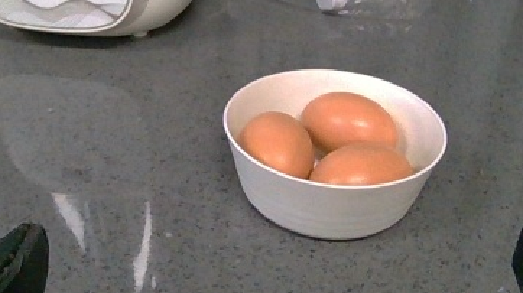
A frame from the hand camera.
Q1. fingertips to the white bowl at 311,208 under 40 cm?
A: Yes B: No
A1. A

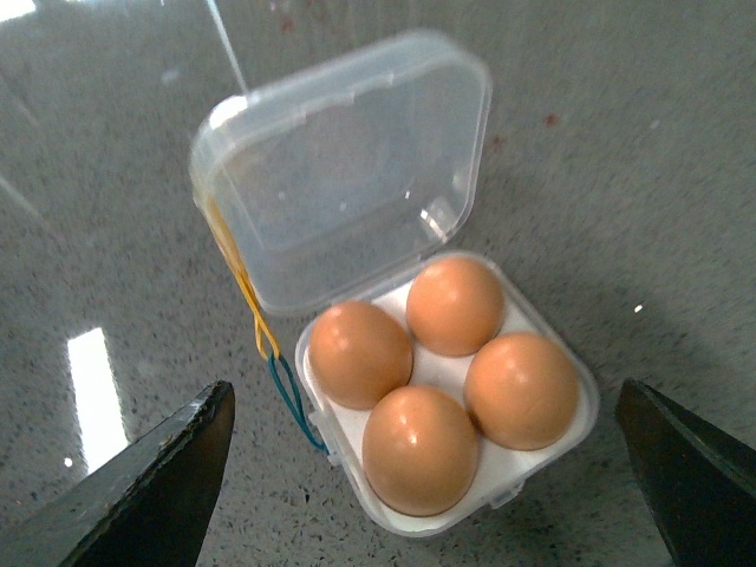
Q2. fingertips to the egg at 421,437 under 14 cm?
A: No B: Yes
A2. B

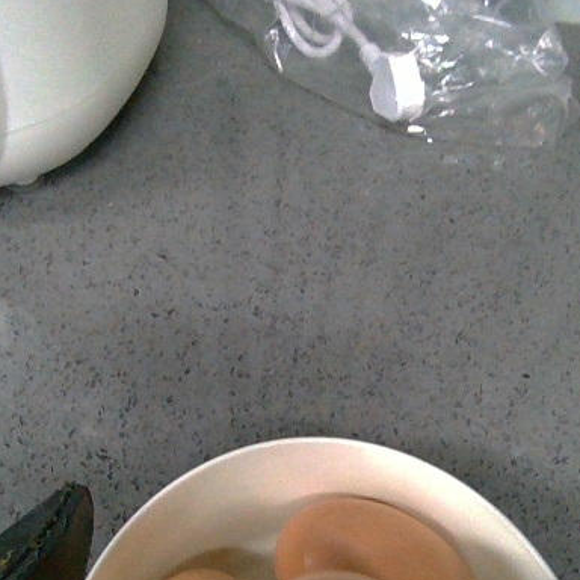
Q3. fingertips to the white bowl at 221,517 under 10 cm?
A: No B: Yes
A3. B

